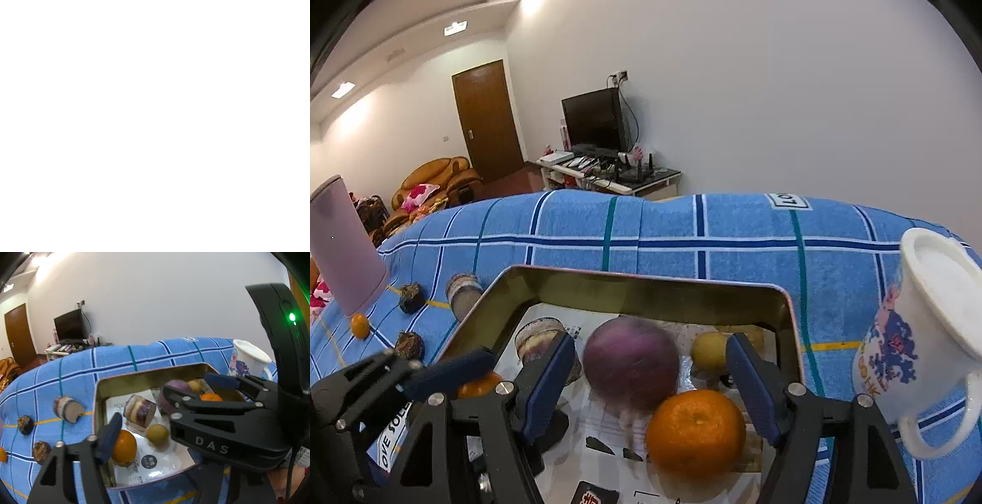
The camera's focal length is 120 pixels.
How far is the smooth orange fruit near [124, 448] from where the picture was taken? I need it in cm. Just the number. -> 10.2
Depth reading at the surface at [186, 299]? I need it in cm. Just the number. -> 83.4
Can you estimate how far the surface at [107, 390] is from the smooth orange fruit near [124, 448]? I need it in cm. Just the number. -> 10.9
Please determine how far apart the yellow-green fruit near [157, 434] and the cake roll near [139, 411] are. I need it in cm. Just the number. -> 3.6
